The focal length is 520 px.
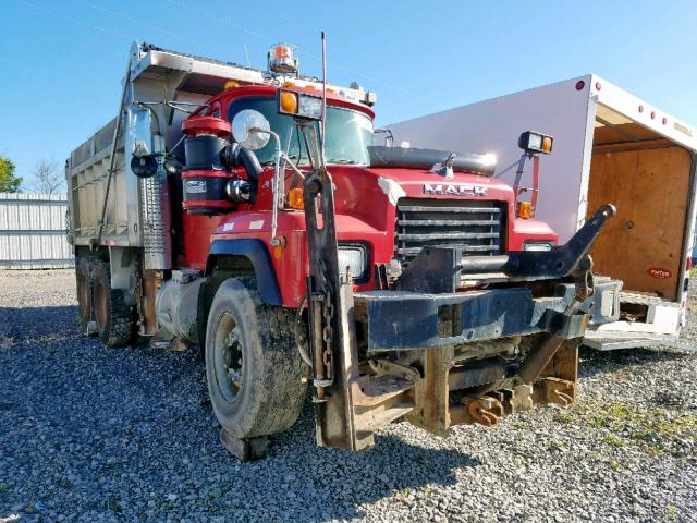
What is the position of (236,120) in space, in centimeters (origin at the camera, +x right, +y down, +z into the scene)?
(-65, -83, 305)

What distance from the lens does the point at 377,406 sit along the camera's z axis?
111 inches

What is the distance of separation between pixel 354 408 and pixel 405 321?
52 cm

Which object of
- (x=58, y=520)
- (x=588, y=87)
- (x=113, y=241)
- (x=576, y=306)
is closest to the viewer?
(x=58, y=520)

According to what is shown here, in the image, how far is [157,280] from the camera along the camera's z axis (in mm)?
5691

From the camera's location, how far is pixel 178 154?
519 centimetres

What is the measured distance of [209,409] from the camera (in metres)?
4.43

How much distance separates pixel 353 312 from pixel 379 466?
1.24 meters

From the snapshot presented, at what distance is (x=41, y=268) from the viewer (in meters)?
20.6

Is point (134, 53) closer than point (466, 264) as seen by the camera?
No

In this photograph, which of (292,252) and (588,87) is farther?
(588,87)

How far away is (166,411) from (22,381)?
1.88 m

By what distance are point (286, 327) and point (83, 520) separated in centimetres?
151

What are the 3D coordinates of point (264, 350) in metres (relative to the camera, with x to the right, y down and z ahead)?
(-0.53, 0.55, 3.24)

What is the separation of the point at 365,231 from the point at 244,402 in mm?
1363

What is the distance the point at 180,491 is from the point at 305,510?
2.55 ft

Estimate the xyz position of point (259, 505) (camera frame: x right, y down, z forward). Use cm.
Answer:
(-50, 137, 293)

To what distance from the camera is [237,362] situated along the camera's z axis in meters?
3.70

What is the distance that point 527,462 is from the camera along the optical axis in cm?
349

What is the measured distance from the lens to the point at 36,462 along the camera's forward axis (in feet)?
11.2

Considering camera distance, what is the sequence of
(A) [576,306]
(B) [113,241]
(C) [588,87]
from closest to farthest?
(A) [576,306] → (C) [588,87] → (B) [113,241]

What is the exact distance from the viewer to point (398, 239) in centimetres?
344

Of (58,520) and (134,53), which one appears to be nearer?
(58,520)
